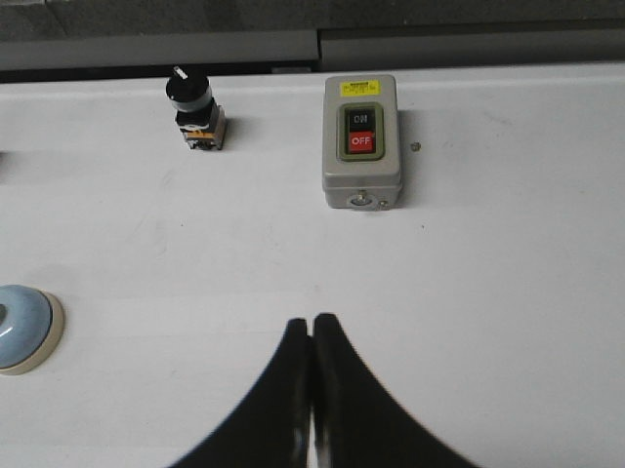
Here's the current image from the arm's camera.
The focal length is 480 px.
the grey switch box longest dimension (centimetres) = 11
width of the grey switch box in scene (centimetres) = 6
